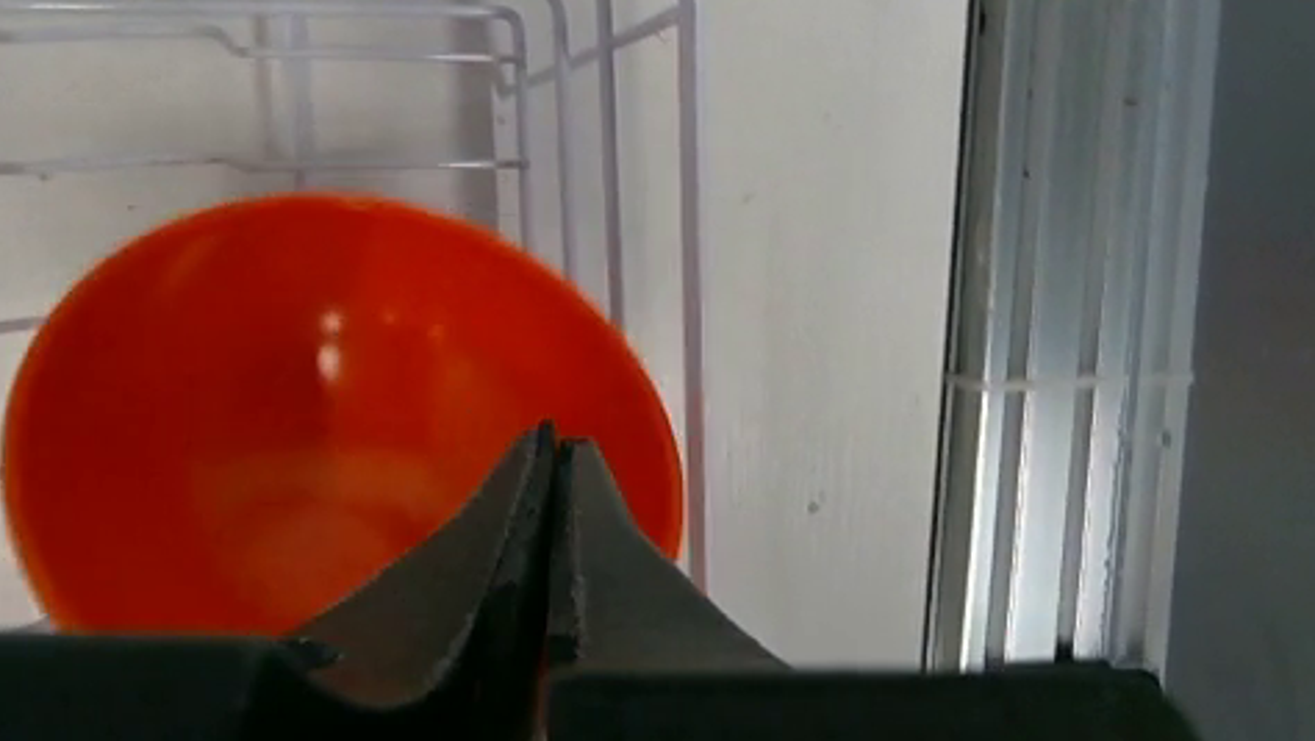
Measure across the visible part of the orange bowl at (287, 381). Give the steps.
Real size ≈ 10.9 cm
Opposite edges: (3, 467), (629, 345)
Size in the image = √((629 - 3)² + (467 - 345)²) = 638 px
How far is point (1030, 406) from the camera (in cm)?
38.1
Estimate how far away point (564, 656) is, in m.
0.078
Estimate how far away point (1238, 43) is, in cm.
39.5
